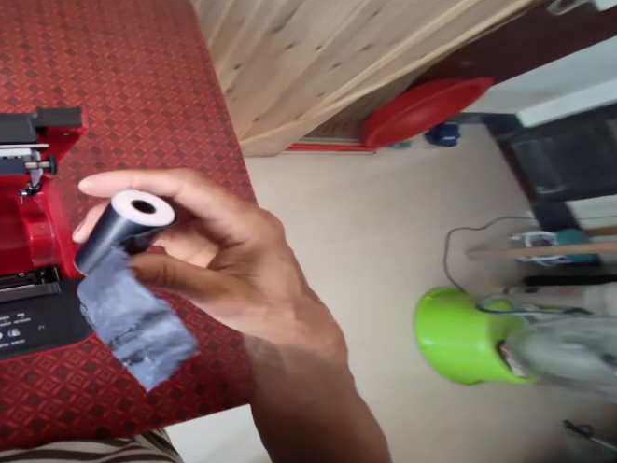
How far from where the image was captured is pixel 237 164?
44.0 centimetres

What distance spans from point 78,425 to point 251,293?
0.772 ft

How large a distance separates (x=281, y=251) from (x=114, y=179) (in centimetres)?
8.6

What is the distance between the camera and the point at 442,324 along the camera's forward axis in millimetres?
2331

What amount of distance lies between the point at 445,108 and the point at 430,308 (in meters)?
1.327

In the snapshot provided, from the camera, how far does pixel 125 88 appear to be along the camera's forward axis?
1.120 ft

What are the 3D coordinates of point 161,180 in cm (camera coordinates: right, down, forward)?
(-5.0, -3.1, 13.0)

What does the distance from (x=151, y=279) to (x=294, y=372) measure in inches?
5.59

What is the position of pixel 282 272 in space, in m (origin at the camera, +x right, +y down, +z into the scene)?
(-0.006, 0.025, 0.165)

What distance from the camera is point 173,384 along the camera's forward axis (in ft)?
0.958

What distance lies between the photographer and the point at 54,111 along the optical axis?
113 millimetres

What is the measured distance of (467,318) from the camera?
92.49 inches

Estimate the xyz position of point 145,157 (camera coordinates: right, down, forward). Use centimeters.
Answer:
(-14.8, -11.9, 33.6)

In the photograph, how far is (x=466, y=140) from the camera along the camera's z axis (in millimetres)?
3112

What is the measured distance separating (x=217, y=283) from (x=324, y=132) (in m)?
1.949

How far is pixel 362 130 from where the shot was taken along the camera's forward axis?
2.092 meters

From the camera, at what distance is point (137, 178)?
0.126m
